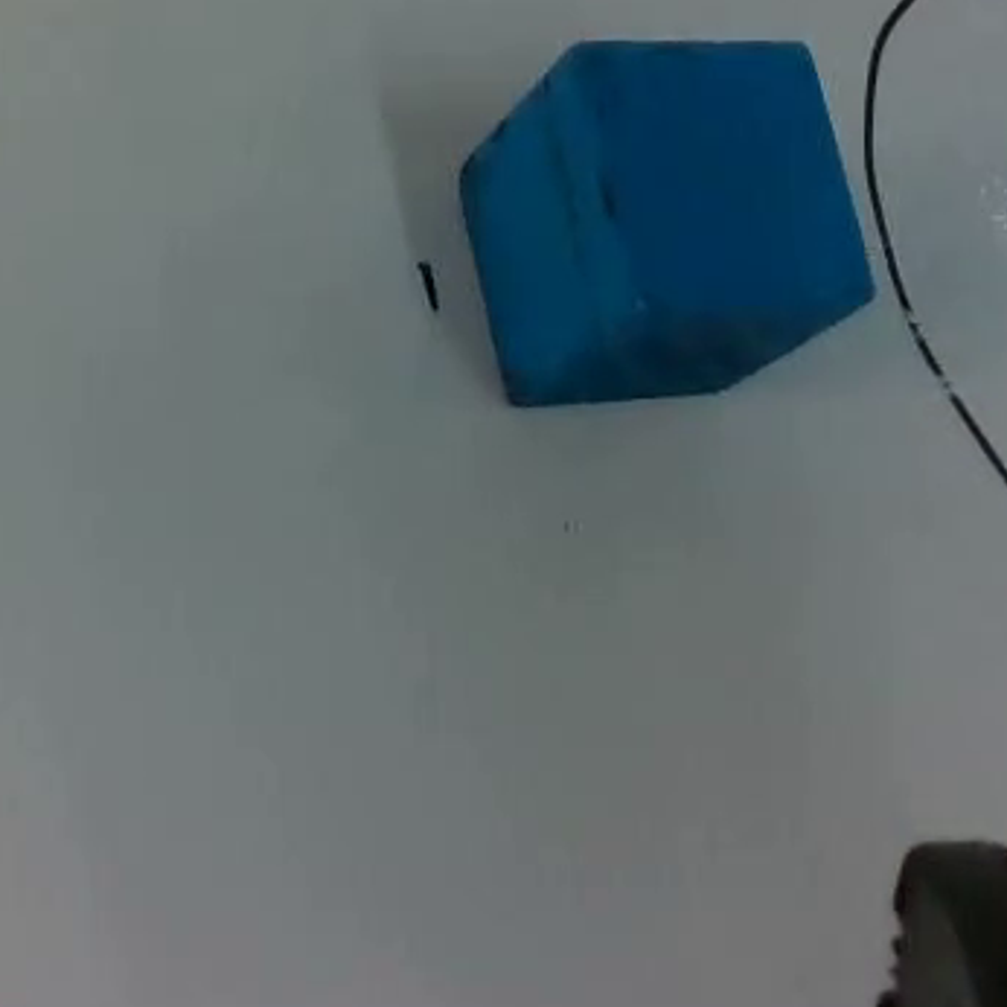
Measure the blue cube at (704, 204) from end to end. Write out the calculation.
Actual size ≈ 7.2 cm
Endpoints: (471, 258), (846, 172)
Size in pixels = √((846 − 471)² + (258 − 172)²) = 385 px
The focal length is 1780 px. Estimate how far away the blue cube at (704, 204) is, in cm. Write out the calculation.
Depth = focal length × actual size / size in pixels = 1780 × 7.2 / 385 = 33.3 cm
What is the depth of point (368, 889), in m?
0.31
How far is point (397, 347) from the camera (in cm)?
34.7
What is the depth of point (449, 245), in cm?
36.0
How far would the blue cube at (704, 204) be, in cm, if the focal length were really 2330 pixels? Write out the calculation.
Depth = focal length × actual size / size in pixels = 2330 × 7.2 / 385 = 43.6 cm
